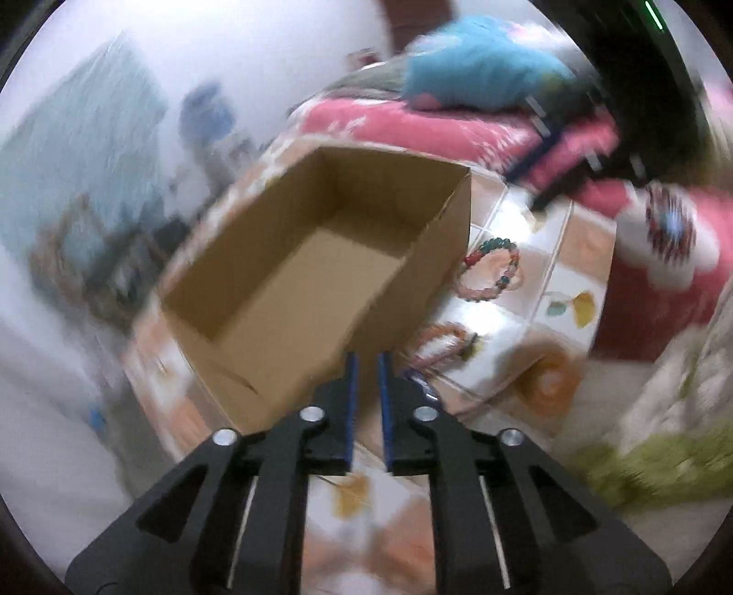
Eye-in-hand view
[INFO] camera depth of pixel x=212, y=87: 44.5 inches
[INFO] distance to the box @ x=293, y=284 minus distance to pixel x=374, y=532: 7.0 inches
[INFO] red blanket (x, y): x=412, y=126
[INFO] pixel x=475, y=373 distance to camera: 9.8 inches
